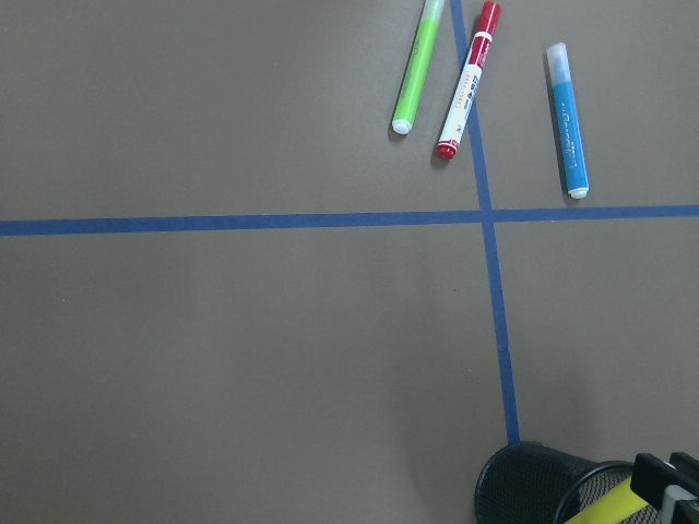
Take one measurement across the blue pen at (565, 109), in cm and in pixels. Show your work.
Real size ≈ 13.4 cm
Edges: (556, 44), (579, 197)
Apparent size = √((579 - 556)² + (197 - 44)²) = 155 px
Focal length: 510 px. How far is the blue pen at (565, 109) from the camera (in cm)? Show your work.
Distance from the camera = focal length × real size / apparent size = 510 × 13.4 / 155 = 44.1 cm
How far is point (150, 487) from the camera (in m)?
0.319
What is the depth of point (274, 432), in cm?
33.9
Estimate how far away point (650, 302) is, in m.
0.415
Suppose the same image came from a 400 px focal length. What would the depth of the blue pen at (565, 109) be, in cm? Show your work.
Distance from the camera = focal length × real size / apparent size = 400 × 13.4 / 155 = 34.6 cm
